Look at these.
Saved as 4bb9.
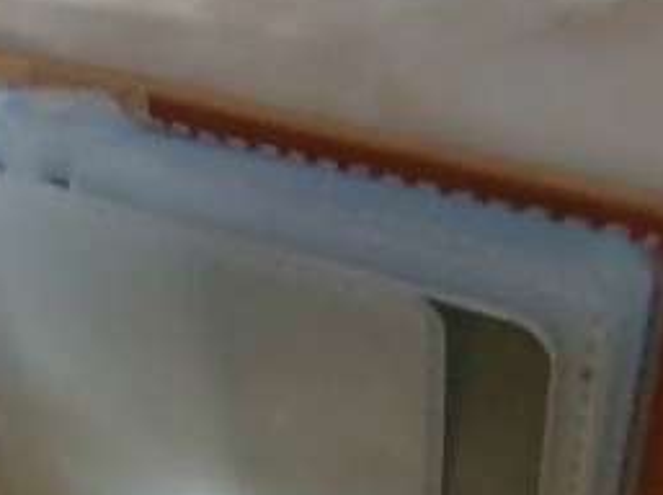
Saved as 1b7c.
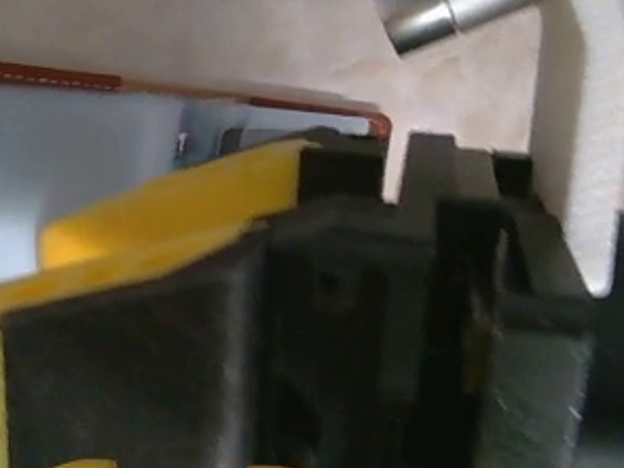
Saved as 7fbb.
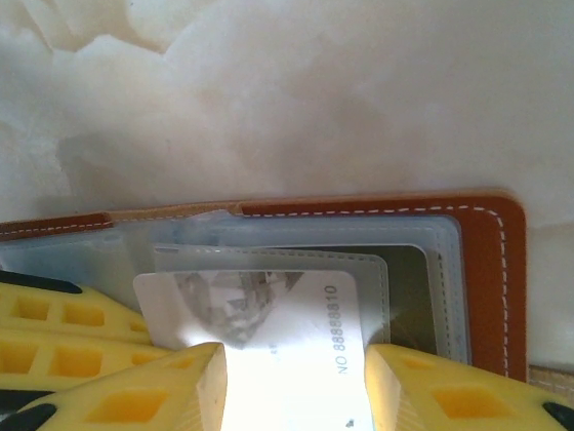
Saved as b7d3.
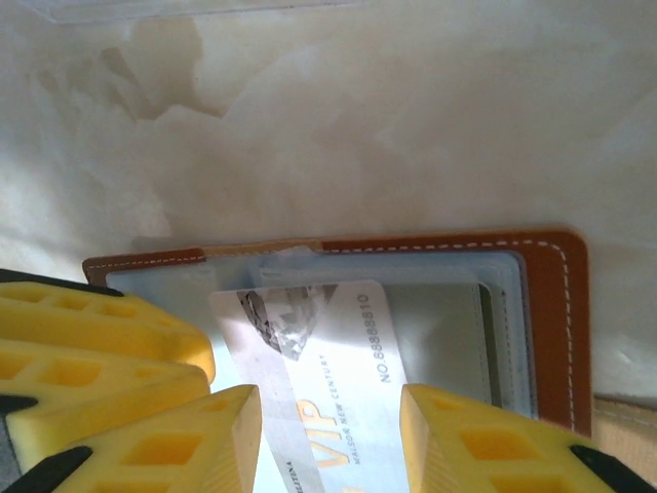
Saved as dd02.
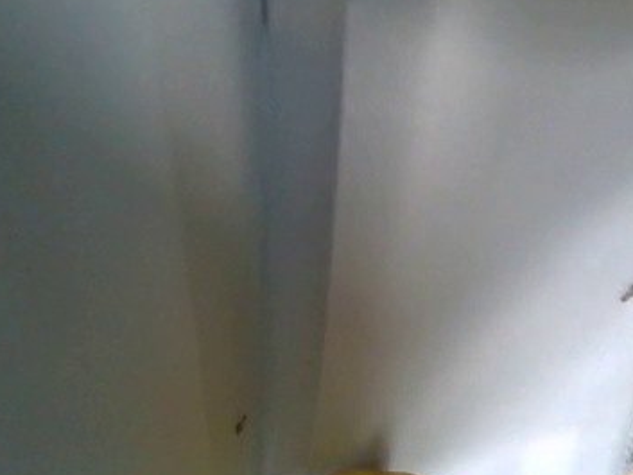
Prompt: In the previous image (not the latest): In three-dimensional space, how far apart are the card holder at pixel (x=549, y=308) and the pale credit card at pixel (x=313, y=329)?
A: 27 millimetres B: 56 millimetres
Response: B

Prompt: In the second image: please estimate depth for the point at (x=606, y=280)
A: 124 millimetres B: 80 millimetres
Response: A

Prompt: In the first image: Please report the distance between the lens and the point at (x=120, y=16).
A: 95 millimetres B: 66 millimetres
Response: A

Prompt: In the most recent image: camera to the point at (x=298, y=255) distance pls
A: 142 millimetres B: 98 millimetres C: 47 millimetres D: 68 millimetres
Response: D

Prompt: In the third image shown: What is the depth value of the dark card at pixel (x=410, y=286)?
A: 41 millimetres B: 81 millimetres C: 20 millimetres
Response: B

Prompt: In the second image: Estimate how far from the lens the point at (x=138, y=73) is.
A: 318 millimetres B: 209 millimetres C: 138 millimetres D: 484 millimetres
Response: B

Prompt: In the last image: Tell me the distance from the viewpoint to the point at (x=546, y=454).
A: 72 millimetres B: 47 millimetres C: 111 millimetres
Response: C

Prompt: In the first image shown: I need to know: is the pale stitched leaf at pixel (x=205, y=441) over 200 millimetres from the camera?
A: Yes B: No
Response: B

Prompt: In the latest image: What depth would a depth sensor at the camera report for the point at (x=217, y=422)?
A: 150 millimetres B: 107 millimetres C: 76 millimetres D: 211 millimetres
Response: C

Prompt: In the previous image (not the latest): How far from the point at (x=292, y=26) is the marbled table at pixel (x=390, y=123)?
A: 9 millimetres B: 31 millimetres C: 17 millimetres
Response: B

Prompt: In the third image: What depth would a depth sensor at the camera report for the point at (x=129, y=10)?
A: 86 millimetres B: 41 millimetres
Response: A

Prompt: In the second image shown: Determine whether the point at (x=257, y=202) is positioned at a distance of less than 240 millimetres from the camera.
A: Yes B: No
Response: A

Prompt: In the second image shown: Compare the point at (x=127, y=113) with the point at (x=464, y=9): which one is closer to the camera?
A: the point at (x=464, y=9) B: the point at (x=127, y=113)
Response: A

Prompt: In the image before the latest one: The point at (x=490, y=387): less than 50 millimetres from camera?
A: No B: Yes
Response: A

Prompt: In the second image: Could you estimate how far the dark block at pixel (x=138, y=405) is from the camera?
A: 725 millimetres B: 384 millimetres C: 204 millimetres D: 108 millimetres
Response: D

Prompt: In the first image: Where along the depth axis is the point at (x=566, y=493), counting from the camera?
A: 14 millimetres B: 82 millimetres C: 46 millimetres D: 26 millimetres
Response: B

